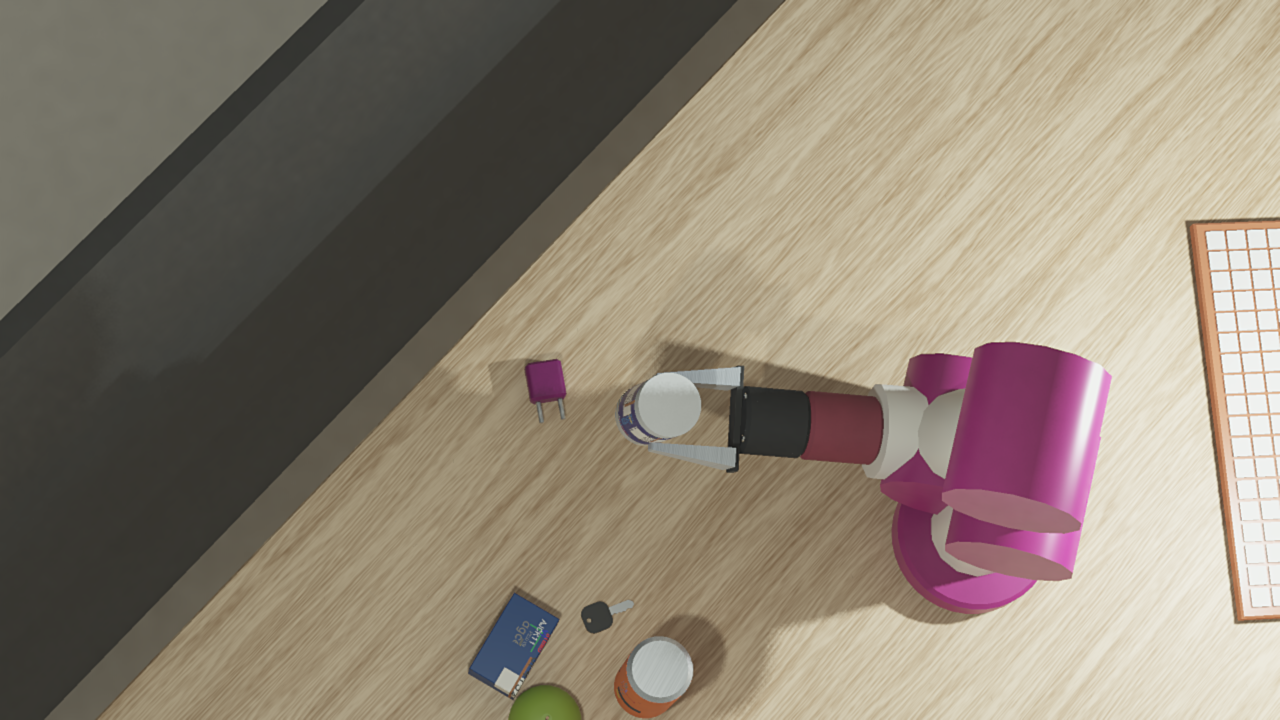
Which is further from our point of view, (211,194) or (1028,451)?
(211,194)

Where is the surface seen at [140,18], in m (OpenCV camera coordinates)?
(-0.619, -0.423, 3.039)

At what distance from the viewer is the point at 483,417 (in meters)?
2.119

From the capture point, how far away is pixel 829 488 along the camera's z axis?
213.2 centimetres

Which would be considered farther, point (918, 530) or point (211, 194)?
point (918, 530)

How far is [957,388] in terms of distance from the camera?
199.9 cm

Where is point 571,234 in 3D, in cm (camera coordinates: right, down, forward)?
(-6.1, -11.1, 216.6)

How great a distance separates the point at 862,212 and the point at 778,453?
30.1 cm

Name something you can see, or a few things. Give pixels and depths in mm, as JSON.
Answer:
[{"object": "box", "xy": [513, 646], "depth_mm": 2036}, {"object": "can", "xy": [653, 677], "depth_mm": 1944}]

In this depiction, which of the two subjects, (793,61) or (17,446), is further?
(793,61)

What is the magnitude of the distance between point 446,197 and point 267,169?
62.0 centimetres

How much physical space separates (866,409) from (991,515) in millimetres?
233

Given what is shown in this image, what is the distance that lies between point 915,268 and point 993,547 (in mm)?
375

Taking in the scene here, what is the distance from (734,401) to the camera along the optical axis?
1.997m

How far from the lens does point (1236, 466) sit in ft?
7.062

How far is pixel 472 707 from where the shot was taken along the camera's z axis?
2.059 metres

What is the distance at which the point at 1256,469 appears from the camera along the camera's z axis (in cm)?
215.5

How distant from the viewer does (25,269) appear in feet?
9.679
